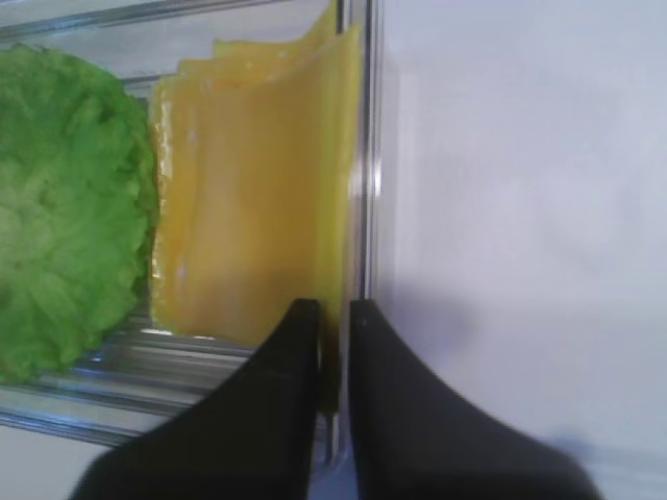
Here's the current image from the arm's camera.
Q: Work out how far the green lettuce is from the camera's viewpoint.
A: around 18.8 cm
